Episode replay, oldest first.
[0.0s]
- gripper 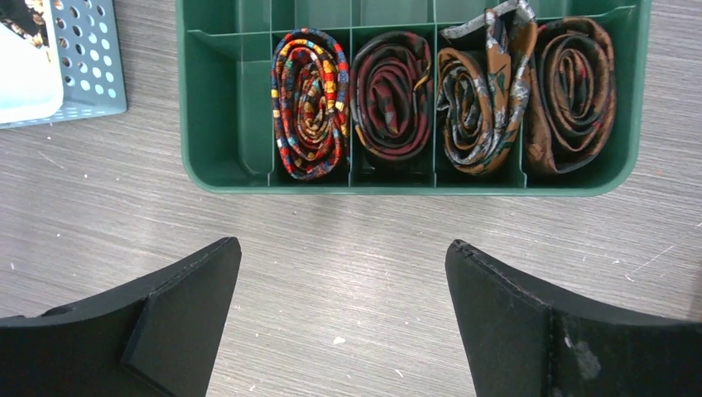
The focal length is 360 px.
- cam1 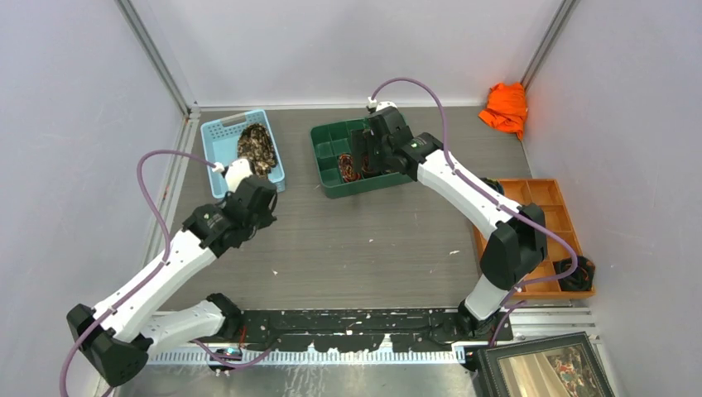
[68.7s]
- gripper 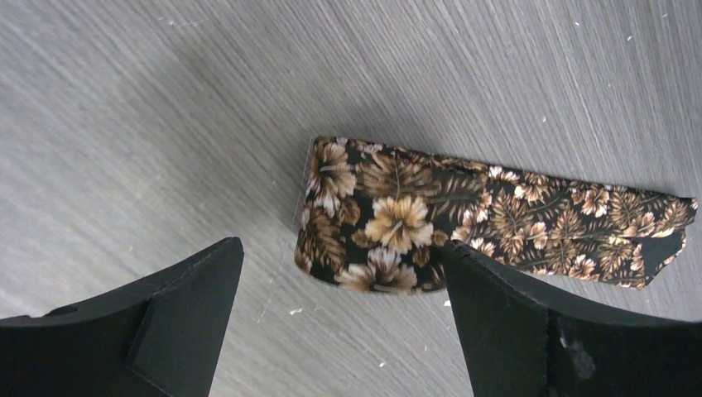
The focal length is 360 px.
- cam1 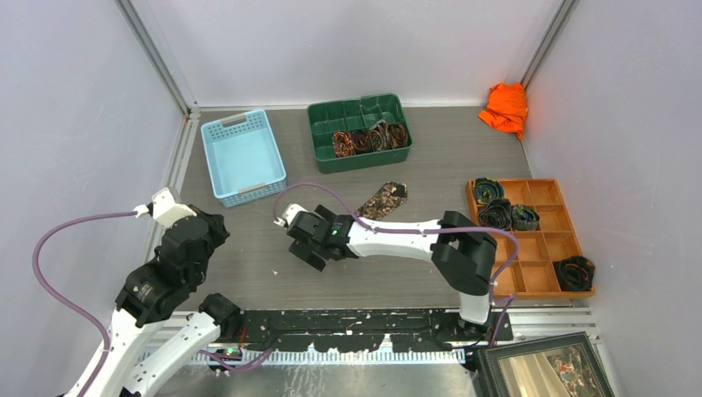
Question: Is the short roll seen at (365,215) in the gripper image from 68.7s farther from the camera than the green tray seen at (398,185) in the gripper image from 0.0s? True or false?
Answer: false

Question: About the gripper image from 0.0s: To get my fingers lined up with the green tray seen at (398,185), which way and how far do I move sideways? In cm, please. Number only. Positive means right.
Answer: 4.0

